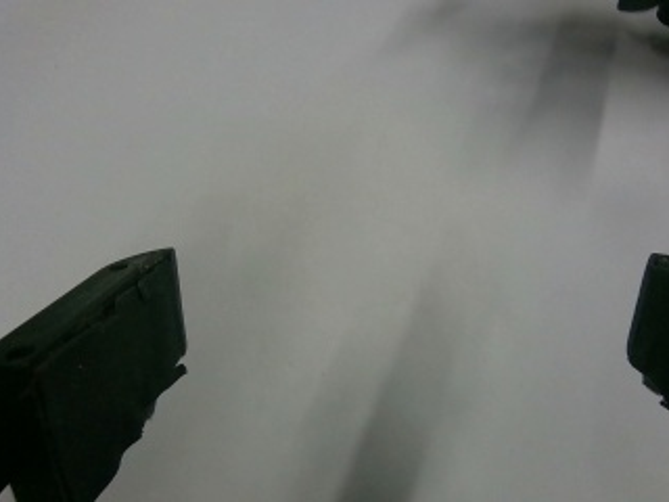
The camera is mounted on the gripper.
Tell me how much more distant pixel [375, 51] is than pixel [490, 344]. Answer in meters. Number only.
Answer:
0.083
Please report the distance between the lens and pixel [72, 373]. Answer in meters. Number only.
Answer:
0.063
Tell me the distance from the camera to pixel [544, 344]. Answer in meters. Number only.
Answer:
0.174
Distance of pixel [254, 224] from the lens, in meters? Number only.
Answer:
0.187
Where along the depth axis is pixel [266, 450], counting from the camera, in meters? Number only.
Answer:
0.145
